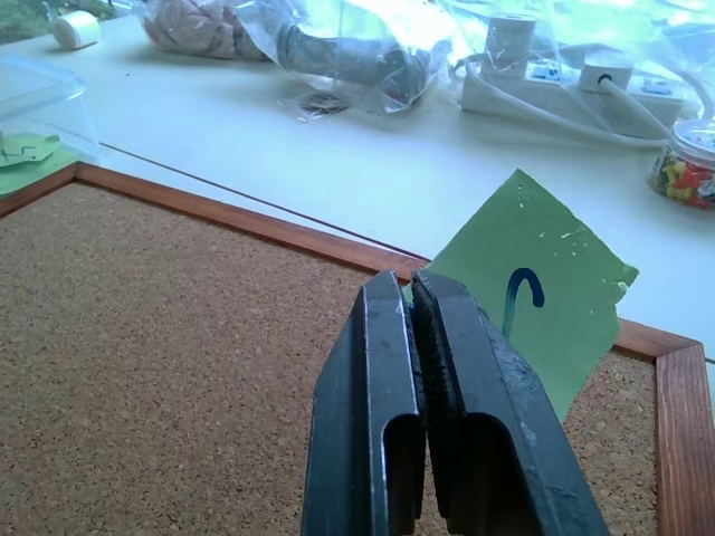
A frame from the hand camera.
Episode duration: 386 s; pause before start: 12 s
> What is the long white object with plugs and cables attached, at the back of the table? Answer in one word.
Powerstrip
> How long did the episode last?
The episode lasted 386 seconds.
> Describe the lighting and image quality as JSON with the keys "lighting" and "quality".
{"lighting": "bright daylight, strongest at the top of the image", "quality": "slightly soft, with washed-out highlights at the top"}
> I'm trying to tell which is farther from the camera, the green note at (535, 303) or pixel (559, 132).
Pixel (559, 132)
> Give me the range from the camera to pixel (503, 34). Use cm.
37.4 cm
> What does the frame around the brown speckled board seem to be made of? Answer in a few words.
Reddish-brown wood
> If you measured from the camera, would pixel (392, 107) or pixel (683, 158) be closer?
Pixel (683, 158)
